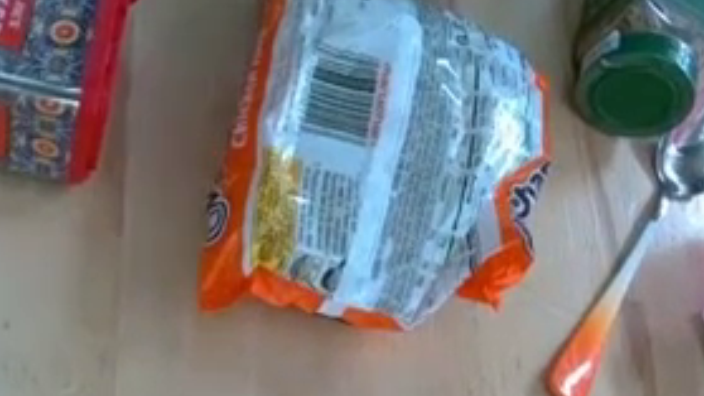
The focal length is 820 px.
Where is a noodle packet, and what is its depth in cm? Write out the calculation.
Pixel: (374, 137)
Edges: (234, 129), (541, 175)
Size in pixels = √((541 − 234)² + (175 − 129)²) = 310 px
Actual size ≈ 10.3 cm
Distance = focal length × actual size / size in pixels = 820 × 10.3 / 310 = 27.2 cm
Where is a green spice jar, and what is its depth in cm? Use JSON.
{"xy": [652, 11], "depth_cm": 31.4}
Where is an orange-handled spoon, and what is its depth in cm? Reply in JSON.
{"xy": [589, 346], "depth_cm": 29.6}
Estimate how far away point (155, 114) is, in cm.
27.0
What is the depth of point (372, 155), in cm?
25.2
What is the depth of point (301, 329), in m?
0.262
